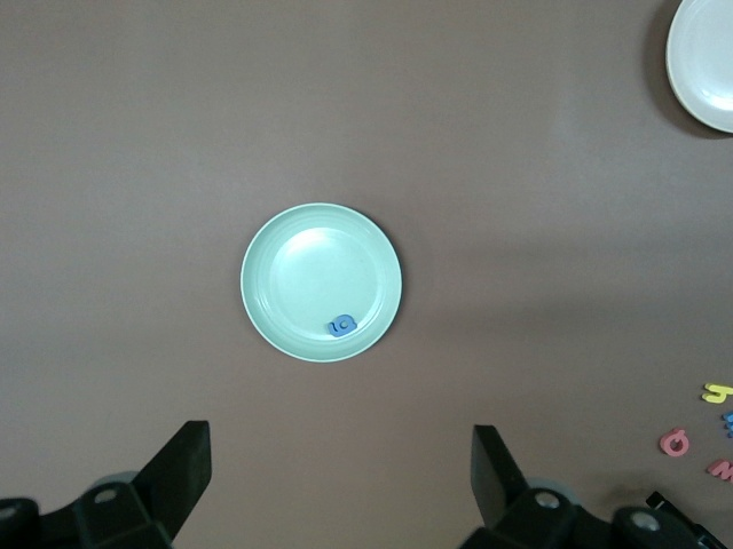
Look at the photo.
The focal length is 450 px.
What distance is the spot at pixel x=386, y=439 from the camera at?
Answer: I'd estimate 60.2 cm.
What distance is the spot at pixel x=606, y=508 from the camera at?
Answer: I'd estimate 60.9 cm.
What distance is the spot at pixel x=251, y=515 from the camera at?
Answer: I'd estimate 62.1 cm.
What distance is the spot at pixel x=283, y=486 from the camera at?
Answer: I'd estimate 61.4 cm.
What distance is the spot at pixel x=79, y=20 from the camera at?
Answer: I'd estimate 53.8 cm.
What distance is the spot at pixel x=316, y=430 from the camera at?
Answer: I'd estimate 60.2 cm.
